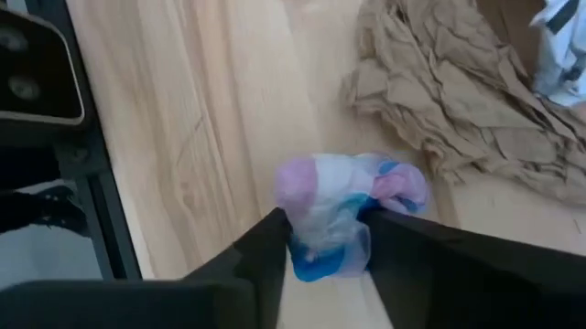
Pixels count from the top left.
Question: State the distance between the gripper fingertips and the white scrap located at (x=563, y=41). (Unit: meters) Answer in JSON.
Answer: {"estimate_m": 0.091}

